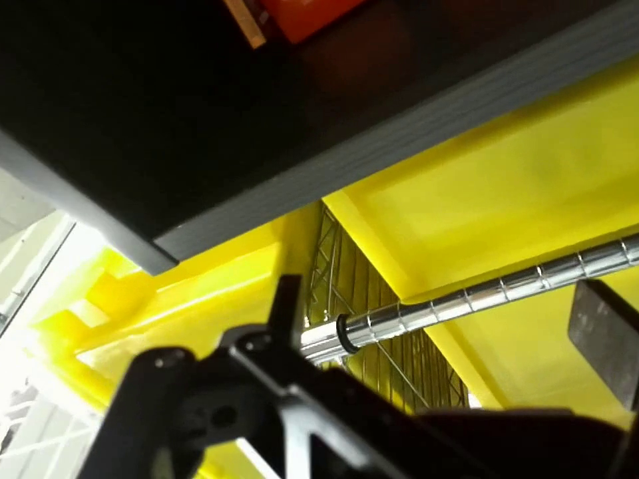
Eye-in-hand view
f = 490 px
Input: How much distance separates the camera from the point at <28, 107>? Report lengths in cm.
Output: 28.3 cm.
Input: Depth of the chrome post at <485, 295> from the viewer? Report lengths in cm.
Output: 34.8 cm.
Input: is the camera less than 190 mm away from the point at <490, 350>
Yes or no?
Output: No.
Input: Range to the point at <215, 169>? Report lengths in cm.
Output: 33.3 cm.
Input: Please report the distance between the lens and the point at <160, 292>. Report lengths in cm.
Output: 50.1 cm.
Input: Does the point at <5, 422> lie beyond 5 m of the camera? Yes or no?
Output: No.
